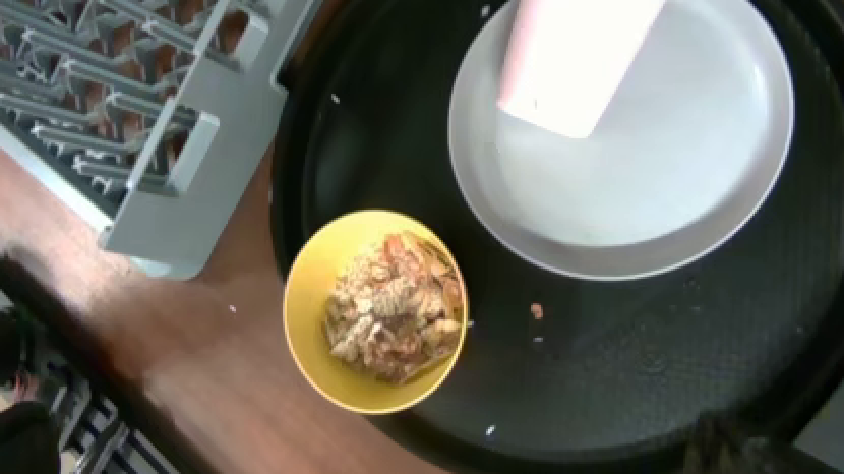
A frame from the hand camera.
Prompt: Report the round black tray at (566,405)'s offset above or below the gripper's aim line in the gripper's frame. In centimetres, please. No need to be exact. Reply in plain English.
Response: The TCP, moving up or down in the gripper's frame to center on the round black tray at (566,405), needs to go 20 centimetres down.

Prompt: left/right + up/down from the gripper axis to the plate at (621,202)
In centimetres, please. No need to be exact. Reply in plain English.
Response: To line the gripper up with the plate at (621,202) in its own frame, it should move 15 centimetres to the right and 9 centimetres down.

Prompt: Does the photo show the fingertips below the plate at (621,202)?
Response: Yes.

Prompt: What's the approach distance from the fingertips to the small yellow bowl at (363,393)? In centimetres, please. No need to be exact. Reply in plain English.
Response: About 25 centimetres along the axis.

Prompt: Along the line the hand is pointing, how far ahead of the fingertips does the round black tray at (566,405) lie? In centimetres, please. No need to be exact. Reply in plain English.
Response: 23 centimetres.

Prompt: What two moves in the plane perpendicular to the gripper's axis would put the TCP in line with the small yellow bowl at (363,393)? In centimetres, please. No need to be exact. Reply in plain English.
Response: Move the gripper 1 centimetre to the left and 21 centimetres down.

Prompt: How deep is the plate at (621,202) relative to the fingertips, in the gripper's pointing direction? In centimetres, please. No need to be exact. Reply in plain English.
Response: Approximately 28 centimetres.

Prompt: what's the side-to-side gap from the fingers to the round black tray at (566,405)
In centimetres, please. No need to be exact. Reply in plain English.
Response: That's 11 centimetres to the right.

